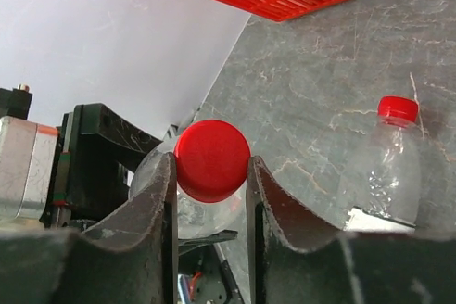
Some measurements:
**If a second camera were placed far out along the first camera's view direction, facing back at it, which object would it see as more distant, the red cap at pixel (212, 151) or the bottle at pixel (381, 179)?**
the red cap

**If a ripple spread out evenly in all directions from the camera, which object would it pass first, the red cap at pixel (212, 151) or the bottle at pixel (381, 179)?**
the red cap

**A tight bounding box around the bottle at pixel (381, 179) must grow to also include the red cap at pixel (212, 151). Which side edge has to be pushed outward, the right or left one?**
left

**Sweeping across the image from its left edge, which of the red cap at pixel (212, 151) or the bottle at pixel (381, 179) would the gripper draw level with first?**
the red cap

